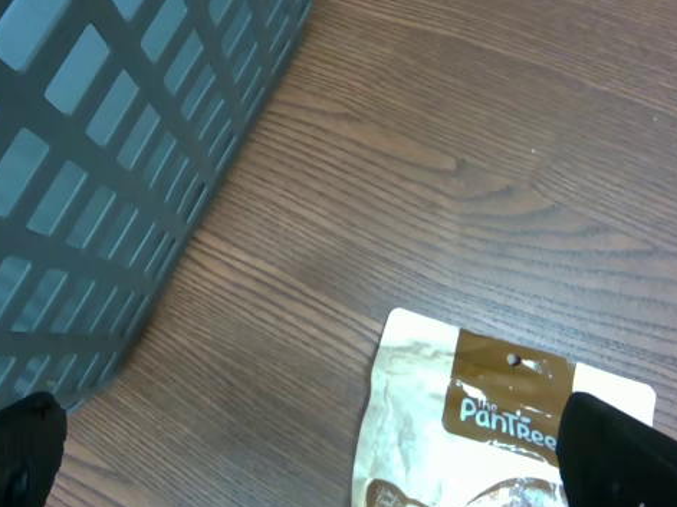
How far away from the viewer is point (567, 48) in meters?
0.34

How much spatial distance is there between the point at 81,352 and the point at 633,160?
35.1 centimetres

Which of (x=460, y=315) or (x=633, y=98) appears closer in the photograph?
(x=460, y=315)

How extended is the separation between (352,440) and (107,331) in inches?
6.17

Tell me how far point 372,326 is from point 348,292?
0.03 meters

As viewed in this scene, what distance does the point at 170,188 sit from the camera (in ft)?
0.75

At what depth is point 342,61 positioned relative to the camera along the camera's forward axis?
13.42 inches

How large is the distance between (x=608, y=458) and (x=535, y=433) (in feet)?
0.67

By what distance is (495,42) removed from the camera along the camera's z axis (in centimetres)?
34.0

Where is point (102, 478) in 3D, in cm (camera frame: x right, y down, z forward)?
(-15.0, 14.3, 28.3)

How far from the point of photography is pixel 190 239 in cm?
31.3

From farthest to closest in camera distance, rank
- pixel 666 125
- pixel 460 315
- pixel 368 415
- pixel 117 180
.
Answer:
1. pixel 666 125
2. pixel 460 315
3. pixel 368 415
4. pixel 117 180

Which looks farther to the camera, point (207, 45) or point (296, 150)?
point (296, 150)

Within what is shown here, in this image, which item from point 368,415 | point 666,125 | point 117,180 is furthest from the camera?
point 666,125

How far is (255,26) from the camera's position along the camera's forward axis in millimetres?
232

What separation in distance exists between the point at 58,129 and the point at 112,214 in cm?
5.6

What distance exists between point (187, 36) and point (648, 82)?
1.012 feet

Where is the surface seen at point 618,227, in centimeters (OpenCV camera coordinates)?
(17.6, -1.6, 30.7)

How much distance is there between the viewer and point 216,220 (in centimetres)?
31.8

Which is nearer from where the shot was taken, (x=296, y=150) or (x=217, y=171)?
(x=217, y=171)

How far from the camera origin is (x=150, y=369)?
297mm

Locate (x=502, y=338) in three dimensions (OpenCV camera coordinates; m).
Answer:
(0.100, 0.052, 0.294)

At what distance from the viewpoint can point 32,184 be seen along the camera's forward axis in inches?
5.45
